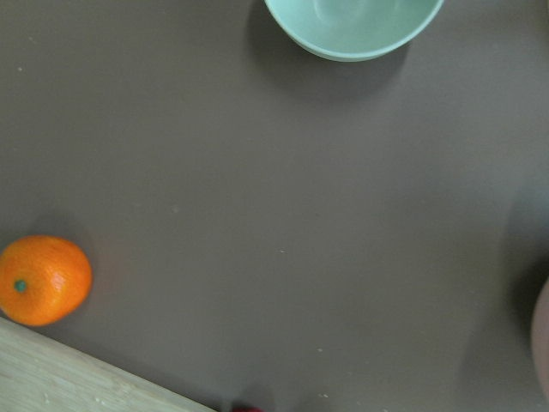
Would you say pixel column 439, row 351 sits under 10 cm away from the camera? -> no
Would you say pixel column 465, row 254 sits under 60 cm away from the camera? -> yes
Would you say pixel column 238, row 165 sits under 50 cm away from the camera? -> yes
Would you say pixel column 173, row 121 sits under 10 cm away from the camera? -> no
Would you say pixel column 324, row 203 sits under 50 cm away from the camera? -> yes
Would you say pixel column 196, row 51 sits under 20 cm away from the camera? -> no
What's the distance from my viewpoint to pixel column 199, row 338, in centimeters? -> 35.1 cm
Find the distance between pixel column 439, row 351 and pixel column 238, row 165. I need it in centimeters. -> 23.2 cm
